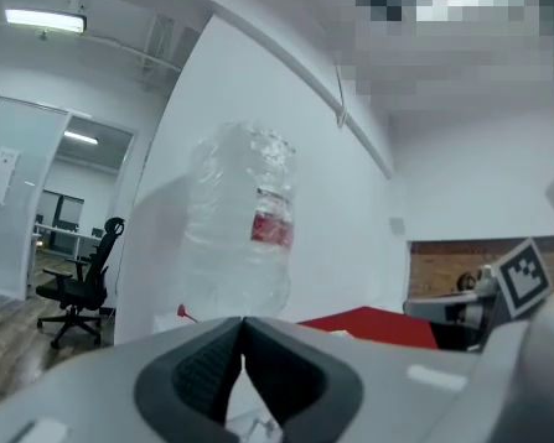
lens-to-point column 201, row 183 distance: 35.1 cm
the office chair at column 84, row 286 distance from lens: 96.1 cm
